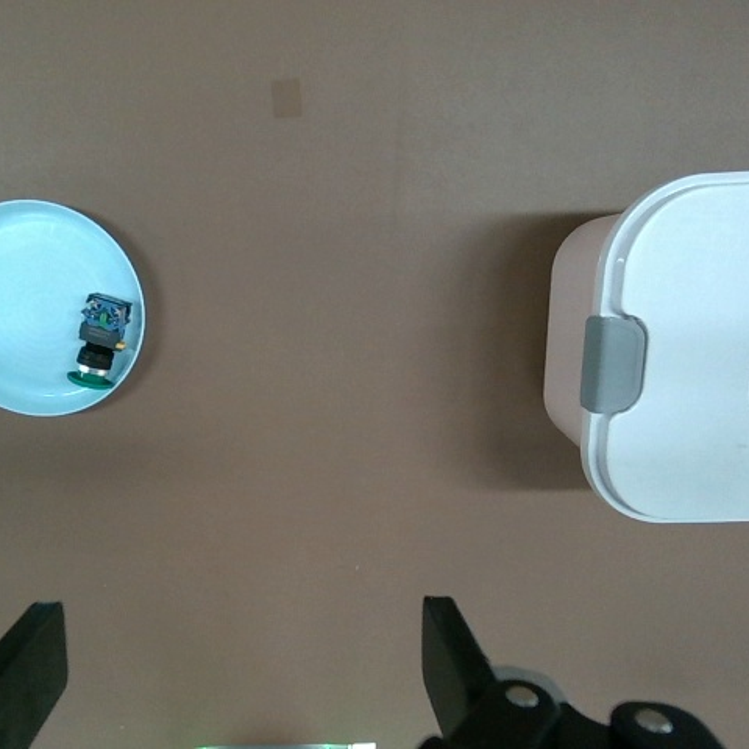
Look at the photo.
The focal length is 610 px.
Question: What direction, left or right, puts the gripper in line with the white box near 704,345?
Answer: right

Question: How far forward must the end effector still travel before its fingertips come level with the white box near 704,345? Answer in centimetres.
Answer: 23.3 centimetres

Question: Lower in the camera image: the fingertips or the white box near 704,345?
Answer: the fingertips

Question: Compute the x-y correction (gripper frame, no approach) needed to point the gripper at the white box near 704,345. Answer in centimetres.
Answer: right: 28.2 centimetres, then up: 6.5 centimetres

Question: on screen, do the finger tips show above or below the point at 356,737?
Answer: above

